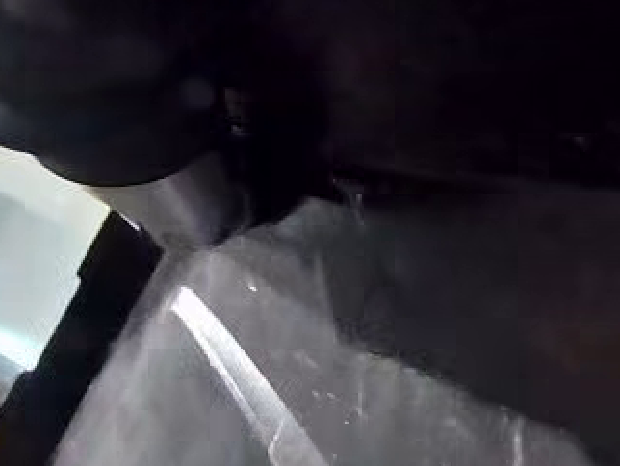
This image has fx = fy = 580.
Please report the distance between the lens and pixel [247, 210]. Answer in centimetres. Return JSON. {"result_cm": 11}
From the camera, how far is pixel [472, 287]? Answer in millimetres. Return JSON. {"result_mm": 85}
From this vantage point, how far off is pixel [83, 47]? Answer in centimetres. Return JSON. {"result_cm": 6}
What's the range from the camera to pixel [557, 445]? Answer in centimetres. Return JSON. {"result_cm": 7}
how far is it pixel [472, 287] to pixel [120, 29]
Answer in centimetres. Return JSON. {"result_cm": 6}
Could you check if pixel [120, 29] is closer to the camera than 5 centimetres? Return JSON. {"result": false}
